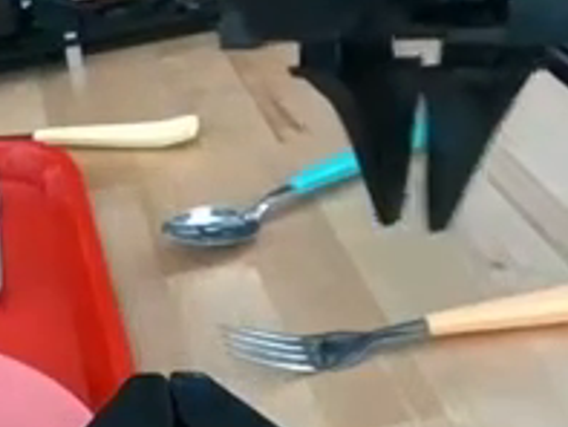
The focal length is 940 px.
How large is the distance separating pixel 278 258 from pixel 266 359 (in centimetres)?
7.8

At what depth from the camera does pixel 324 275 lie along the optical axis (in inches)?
19.07

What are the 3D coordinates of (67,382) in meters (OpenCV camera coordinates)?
(-0.099, 0.078, 0.417)

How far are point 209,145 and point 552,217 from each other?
0.205 m

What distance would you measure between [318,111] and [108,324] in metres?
0.261

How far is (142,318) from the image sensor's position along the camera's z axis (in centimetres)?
45.8

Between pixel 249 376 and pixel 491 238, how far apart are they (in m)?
0.159

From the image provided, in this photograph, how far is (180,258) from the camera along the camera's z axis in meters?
0.500

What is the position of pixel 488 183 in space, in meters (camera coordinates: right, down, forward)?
(0.108, -0.016, 0.553)

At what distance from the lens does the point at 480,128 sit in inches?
15.29

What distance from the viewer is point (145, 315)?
0.460 metres

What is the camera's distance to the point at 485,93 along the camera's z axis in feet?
1.241

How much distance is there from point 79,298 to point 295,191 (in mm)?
143

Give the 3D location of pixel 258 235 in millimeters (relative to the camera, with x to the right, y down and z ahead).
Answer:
(-16, 12, 516)

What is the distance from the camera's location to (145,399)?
0.311 ft

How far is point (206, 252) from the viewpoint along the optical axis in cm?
50.4

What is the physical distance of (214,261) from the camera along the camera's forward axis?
1.636 ft
